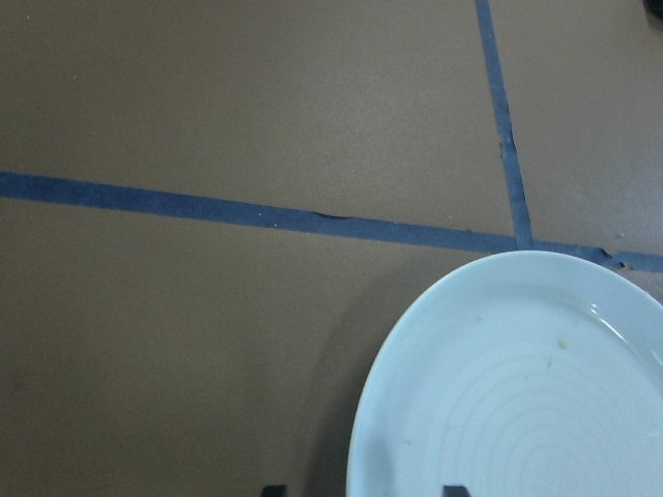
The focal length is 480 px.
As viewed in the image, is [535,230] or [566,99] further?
[566,99]

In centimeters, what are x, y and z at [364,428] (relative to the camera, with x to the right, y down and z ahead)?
(1.1, 6.0, 16.4)

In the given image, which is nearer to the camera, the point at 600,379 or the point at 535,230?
the point at 600,379

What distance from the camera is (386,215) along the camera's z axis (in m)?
0.21

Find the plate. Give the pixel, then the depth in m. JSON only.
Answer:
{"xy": [519, 393], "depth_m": 0.198}

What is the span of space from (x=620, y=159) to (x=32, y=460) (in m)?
0.30

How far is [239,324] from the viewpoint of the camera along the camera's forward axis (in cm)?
17.6

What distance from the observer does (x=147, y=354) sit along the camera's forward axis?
16.2 centimetres

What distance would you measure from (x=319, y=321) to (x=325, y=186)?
2.31 inches

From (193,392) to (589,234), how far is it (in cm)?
20.4

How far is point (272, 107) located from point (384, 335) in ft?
0.36

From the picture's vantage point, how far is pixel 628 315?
0.22m

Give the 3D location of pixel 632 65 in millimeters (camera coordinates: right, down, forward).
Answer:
(190, -117, 303)

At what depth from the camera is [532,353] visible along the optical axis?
0.676 feet

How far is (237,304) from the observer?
17.8cm

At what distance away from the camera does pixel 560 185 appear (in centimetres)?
25.0

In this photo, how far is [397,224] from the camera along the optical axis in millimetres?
211

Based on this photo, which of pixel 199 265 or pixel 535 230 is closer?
pixel 199 265
